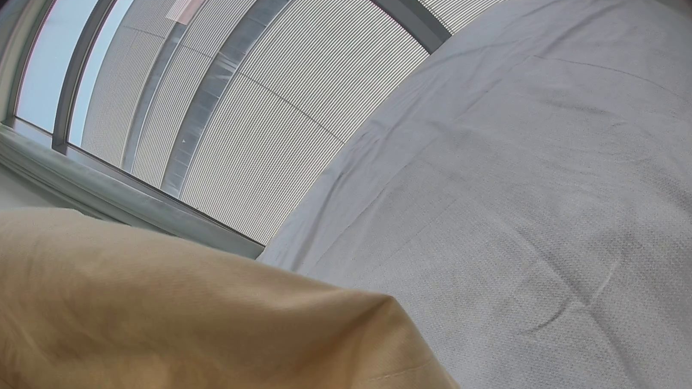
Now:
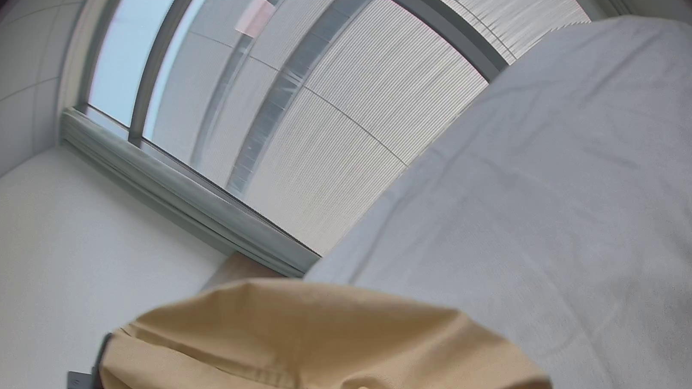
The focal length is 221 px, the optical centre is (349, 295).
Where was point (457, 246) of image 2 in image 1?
[406, 214]
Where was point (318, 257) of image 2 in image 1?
[262, 247]
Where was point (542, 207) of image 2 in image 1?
[502, 160]
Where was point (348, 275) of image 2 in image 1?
[291, 260]
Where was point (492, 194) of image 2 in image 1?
[441, 154]
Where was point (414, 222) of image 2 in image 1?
[356, 196]
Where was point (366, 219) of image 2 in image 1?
[308, 201]
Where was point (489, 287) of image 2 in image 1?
[449, 255]
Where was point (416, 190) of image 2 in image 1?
[357, 164]
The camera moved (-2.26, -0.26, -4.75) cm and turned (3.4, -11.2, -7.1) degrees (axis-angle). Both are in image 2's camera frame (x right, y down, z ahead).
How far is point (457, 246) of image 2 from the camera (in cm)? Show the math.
In image 1: (406, 214)
Lens distortion: too large to triangulate
Depth by eye ≈ 29.6 cm
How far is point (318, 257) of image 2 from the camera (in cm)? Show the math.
In image 1: (262, 247)
Lens distortion: small
Without the rotation = (262, 247) rotated by (-3.4, 11.2, 7.1) degrees = (315, 256)
Parallax in x = 315 - 318 = -3 px, too small to triangulate
Depth by eye ≈ 132.9 cm
